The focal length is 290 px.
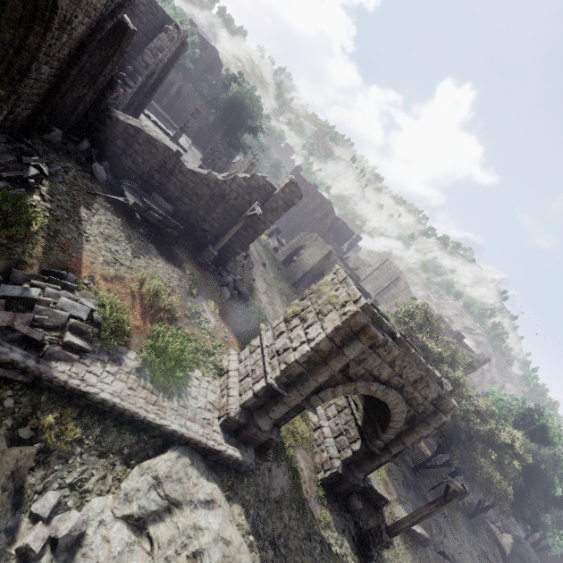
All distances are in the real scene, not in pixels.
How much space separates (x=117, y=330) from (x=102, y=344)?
69 cm

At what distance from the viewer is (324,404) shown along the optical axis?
55.0 feet

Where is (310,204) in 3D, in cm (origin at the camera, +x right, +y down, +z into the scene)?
(608, -1592, 5903)

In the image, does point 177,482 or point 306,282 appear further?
point 306,282

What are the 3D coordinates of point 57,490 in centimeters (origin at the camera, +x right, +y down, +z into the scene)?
(-449, 420, 575)

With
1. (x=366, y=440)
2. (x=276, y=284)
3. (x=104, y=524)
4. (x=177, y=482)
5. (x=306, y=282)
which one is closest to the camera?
(x=104, y=524)

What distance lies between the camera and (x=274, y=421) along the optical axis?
9.48 m

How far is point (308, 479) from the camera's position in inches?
444

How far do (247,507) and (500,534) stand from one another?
146 feet

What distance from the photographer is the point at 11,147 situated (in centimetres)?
887

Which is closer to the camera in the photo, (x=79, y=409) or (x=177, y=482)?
(x=79, y=409)

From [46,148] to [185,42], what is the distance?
14.3 meters

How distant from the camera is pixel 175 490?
7.07m

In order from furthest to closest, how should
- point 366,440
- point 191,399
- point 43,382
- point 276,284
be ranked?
point 276,284
point 366,440
point 191,399
point 43,382

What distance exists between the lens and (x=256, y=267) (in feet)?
85.7

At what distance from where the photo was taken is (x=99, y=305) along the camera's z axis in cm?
849

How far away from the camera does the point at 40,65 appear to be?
799 cm

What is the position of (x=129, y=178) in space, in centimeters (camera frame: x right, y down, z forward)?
(-787, -534, 1488)

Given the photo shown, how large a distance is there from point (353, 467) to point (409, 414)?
135 inches

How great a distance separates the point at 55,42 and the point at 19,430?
32.0 feet

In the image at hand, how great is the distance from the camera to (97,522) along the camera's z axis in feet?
19.1

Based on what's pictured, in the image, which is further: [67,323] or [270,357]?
[270,357]

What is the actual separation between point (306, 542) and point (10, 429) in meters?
9.03
